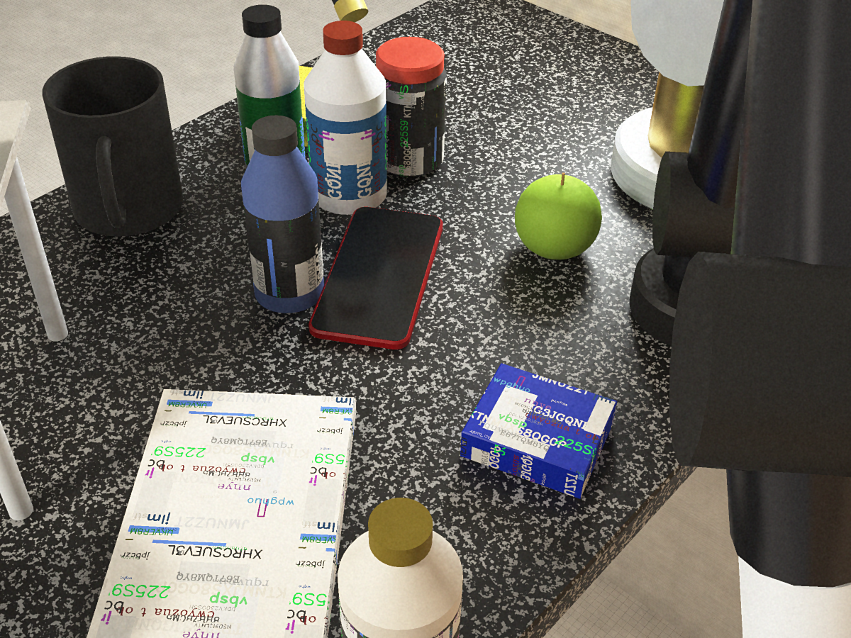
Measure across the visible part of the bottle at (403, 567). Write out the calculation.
Actual span: about 6.0 cm
Opposite edges: (339, 567), (462, 567)
Span in the image = 462 - 339 = 123 px
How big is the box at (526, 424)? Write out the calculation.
Actual span: about 8.5 cm
Opposite edges: (476, 406), (600, 450)
Span in the image = sqrt((600 - 476)^2 + (450 - 406)^2) = 132 px
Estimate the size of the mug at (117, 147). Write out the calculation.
Actual span: about 14.3 cm
Opposite edges: (95, 57), (139, 233)
Span in the image = sqrt((139 - 95)^2 + (233 - 57)^2) = 181 px
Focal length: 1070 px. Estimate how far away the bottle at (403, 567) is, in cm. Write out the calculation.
Distance = focal length * actual span / span in the image = 1070 * 6.0 / 123 = 52.2 cm
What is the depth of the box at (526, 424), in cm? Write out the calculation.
Distance = focal length * actual span / span in the image = 1070 * 8.5 / 132 = 68.9 cm
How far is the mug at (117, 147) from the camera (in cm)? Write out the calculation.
Distance = focal length * actual span / span in the image = 1070 * 14.3 / 181 = 84.5 cm
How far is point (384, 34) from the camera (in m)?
1.12
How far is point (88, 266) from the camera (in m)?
0.83
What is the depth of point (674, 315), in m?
0.76
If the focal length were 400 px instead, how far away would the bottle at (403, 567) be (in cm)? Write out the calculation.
Distance = focal length * actual span / span in the image = 400 * 6.0 / 123 = 19.5 cm
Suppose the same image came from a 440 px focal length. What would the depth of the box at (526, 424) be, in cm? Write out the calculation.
Distance = focal length * actual span / span in the image = 440 * 8.5 / 132 = 28.3 cm
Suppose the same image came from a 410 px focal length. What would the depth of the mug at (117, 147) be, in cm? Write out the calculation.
Distance = focal length * actual span / span in the image = 410 * 14.3 / 181 = 32.4 cm
